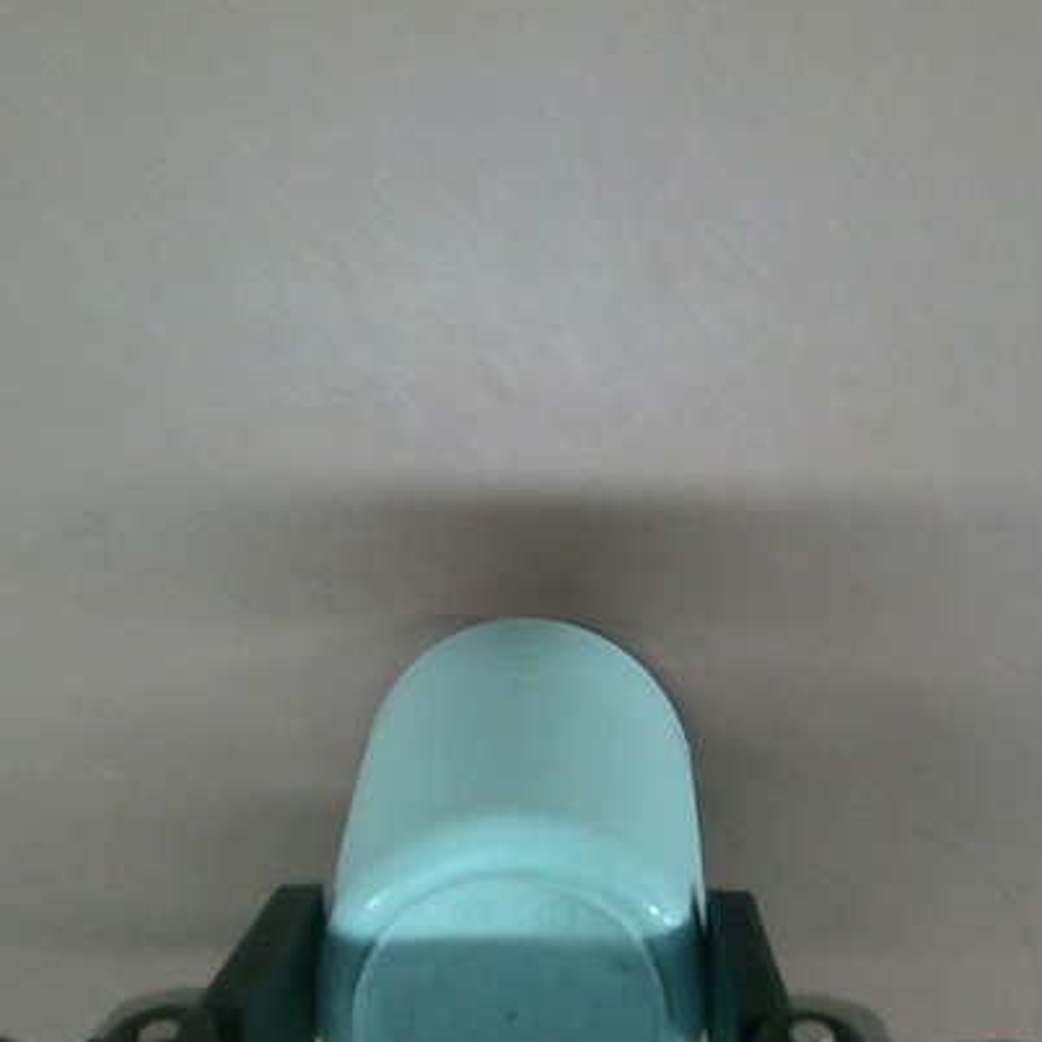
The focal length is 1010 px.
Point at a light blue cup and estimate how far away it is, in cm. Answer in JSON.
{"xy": [514, 929], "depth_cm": 13.6}
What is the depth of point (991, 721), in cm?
23.5
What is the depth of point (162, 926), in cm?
23.3
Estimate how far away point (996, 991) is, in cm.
24.6
